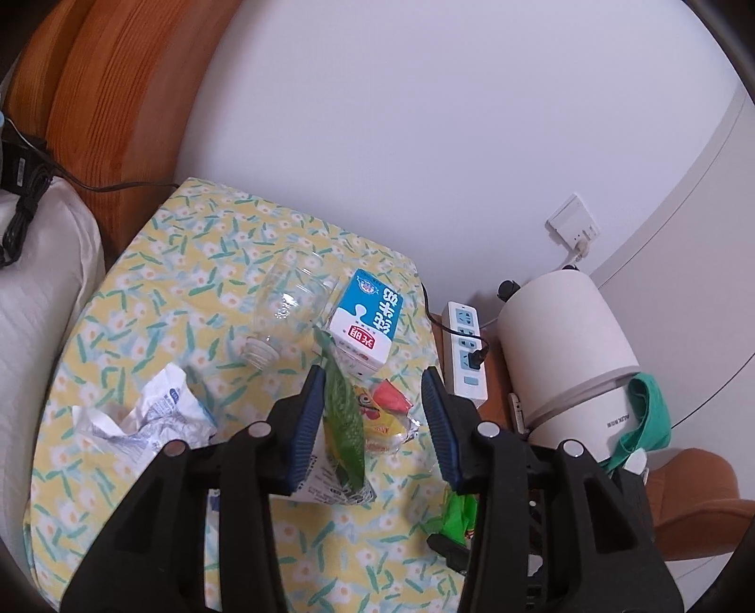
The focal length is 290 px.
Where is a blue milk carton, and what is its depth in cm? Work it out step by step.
Location: (363, 324)
Edges: (333, 312), (394, 337)
Apparent size = sqrt((394 - 333)^2 + (337 - 312)^2) = 66 px
Real size ≈ 6.5 cm
Depth = focal length * real size / apparent size = 290 * 6.5 / 66 = 28.6 cm
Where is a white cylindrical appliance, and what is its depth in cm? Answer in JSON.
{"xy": [567, 352], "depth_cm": 35.4}
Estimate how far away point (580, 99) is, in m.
0.295
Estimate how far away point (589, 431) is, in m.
0.275
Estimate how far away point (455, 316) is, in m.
0.482
